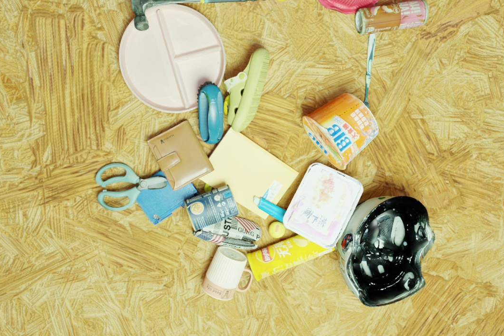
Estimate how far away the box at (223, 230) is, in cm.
106.6
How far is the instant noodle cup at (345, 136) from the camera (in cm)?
98.1
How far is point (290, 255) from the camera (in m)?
1.04
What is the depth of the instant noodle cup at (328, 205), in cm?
103.5
